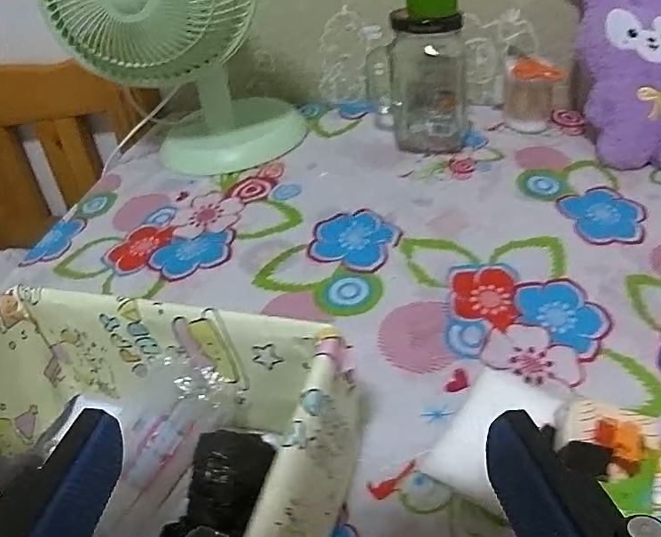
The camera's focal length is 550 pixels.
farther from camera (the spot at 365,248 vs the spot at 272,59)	spot at 272,59
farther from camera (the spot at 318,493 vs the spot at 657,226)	spot at 657,226
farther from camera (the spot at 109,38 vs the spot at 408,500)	spot at 109,38
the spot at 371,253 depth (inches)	16.6
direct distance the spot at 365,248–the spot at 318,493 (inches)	9.9
